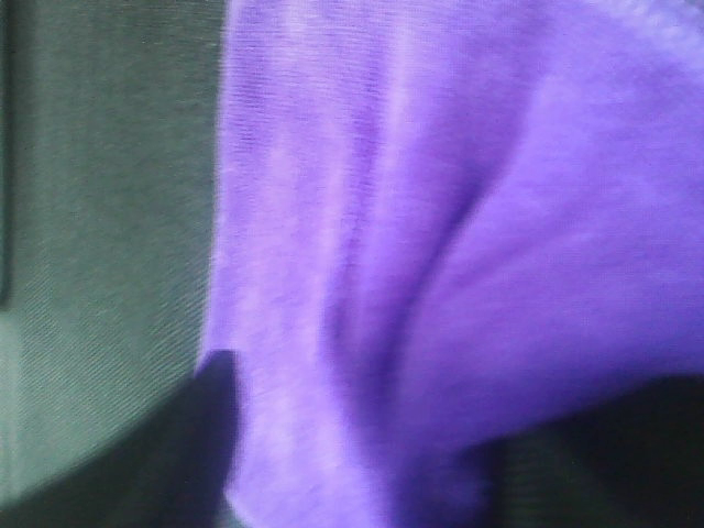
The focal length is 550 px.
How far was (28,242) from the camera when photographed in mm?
212

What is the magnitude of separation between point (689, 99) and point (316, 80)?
0.067 metres

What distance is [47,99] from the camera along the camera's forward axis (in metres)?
0.185

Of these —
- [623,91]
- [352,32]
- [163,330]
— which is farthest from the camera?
[163,330]

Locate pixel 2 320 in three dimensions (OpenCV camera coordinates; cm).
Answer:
(-15.1, 3.3, 24.0)

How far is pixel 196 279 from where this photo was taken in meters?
0.150

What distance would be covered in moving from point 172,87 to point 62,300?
0.104m

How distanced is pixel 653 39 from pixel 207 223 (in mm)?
106

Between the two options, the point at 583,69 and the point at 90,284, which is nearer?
the point at 583,69

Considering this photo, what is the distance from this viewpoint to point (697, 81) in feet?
0.245

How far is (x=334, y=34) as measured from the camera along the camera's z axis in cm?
11.0

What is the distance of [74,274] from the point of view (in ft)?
0.635

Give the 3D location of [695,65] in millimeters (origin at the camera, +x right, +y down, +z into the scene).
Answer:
(46, -24, 75)

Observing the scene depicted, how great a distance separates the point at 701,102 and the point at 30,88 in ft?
0.653

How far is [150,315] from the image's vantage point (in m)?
0.168

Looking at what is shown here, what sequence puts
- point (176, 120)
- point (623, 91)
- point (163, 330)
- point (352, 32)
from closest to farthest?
point (623, 91) → point (352, 32) → point (176, 120) → point (163, 330)

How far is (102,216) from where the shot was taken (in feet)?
0.576

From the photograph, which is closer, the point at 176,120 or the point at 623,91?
the point at 623,91

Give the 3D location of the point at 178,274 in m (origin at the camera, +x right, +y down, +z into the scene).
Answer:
(-0.049, 0.008, 0.156)

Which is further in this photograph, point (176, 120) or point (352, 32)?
point (176, 120)

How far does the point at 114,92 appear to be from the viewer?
160 millimetres

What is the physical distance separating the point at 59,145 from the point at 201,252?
77 millimetres

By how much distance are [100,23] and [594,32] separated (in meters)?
0.137
